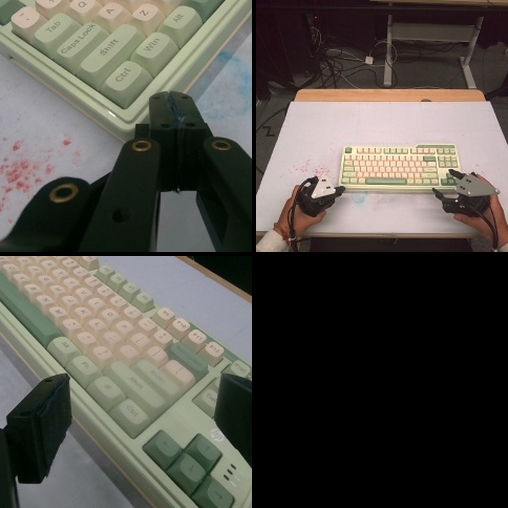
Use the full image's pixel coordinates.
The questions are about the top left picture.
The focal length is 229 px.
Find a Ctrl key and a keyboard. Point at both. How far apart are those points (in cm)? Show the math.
Ctrl key: at (124, 79), depth ≈ 11.2 cm
Keyboard: at (107, 58), depth ≈ 11.8 cm
Difference across the image ≈ 1.5 cm
Depth difference = 11.8 − 11.2 = 0.6 cm
Straight-line distance = √(difference across the image² + depth difference²) = √(1.5² + 0.6²) = 1.6 cm
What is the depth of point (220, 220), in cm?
7.1
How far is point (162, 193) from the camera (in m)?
0.115
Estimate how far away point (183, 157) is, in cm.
8.5
